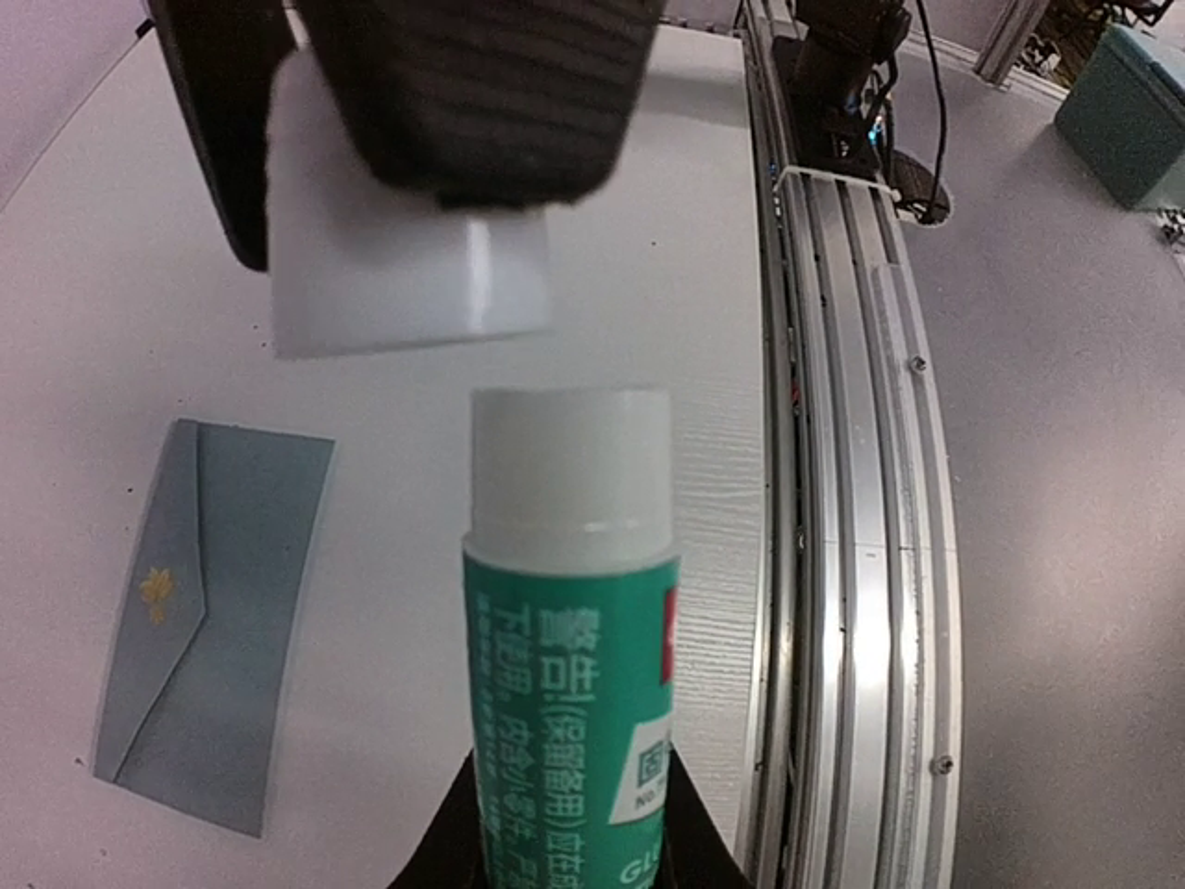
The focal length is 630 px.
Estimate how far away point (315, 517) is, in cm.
31.6
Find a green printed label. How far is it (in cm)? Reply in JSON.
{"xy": [569, 652], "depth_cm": 4.6}
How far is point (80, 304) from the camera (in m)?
0.368
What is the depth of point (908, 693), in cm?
28.2
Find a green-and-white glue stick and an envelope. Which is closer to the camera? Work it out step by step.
Green-and-white glue stick: at (569, 547), depth ≈ 4.5 cm
Envelope: at (187, 721), depth ≈ 26.4 cm
Depths: 4.5 < 26.4
Closer: green-and-white glue stick
